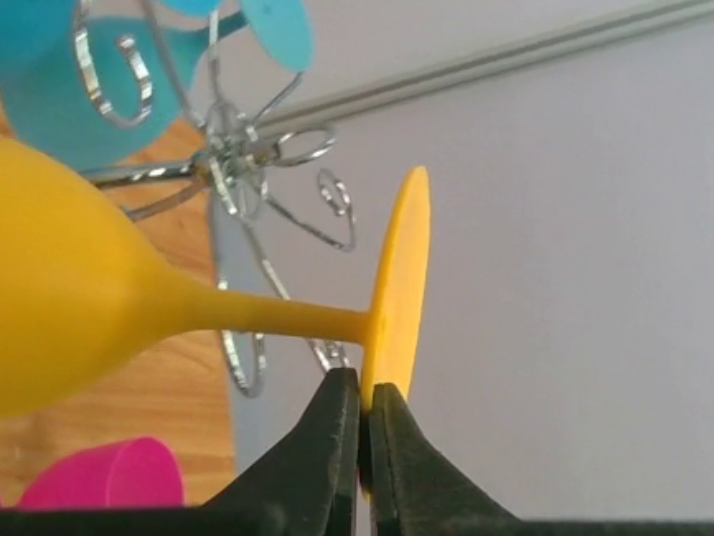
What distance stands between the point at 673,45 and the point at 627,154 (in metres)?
0.150

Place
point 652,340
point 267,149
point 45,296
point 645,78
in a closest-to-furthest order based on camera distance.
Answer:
1. point 45,296
2. point 267,149
3. point 652,340
4. point 645,78

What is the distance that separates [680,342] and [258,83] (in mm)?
623

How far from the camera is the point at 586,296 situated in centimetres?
86.7

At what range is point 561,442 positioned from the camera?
838mm

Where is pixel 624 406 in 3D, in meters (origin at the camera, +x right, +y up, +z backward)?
(0.314, -0.163, -0.824)

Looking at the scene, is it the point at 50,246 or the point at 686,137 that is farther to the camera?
the point at 686,137

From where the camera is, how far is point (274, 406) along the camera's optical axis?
3.203ft

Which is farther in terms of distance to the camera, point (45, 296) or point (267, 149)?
point (267, 149)

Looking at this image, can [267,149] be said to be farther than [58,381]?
Yes

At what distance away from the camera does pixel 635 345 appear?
834 millimetres

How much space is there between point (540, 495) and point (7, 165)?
2.585 ft

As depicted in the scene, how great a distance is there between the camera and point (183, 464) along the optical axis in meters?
0.794

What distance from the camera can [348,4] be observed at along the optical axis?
2.763 feet

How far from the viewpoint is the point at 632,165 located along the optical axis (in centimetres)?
88.1

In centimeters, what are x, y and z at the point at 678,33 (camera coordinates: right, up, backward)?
(40.2, 29.2, -89.6)

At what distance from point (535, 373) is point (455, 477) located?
811 millimetres

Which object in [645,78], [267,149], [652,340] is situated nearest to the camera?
[267,149]

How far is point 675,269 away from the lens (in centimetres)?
83.7

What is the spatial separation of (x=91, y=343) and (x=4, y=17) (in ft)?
0.698

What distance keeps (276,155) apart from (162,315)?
0.169 metres

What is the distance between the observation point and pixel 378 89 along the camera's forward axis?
0.995 metres

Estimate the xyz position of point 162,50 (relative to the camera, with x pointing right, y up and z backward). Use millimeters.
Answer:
(-104, 116, -387)
